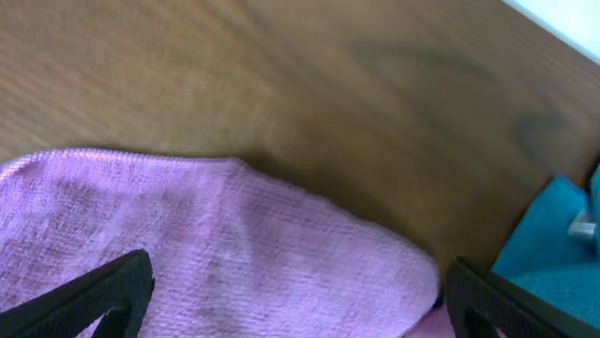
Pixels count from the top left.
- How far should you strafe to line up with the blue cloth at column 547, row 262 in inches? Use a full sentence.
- Measured sideways from the fingers, the position of the blue cloth at column 547, row 262 is 6.9 inches to the right.
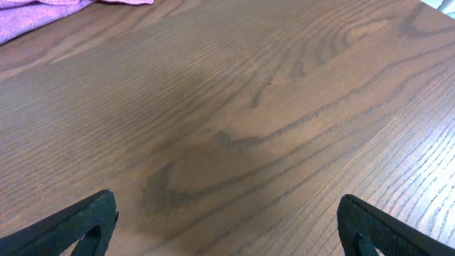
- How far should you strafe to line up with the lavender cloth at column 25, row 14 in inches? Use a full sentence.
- Measured sideways from the fingers, the position of the lavender cloth is 9.3 inches to the left.
